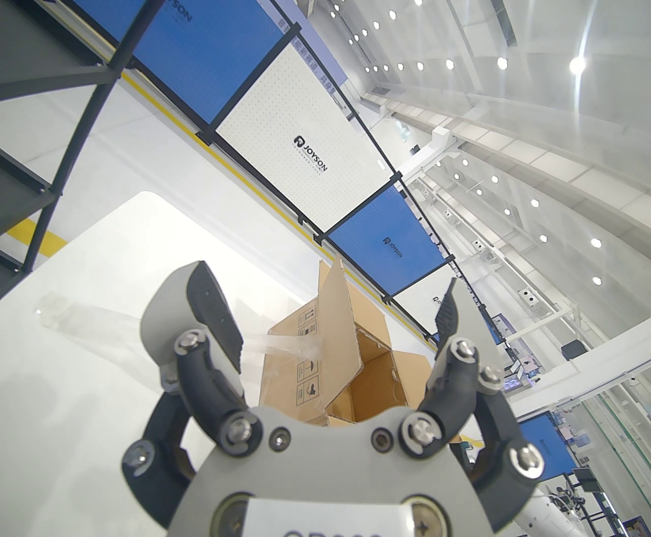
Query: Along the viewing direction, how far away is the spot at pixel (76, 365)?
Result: Around 28 cm.
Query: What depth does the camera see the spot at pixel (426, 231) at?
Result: Around 290 cm.
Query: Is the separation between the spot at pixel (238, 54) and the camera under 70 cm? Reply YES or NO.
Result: NO.
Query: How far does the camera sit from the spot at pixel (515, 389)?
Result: Around 514 cm.
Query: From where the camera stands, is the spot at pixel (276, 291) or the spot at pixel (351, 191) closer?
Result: The spot at pixel (276, 291).
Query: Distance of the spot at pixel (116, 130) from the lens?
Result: Around 136 cm.
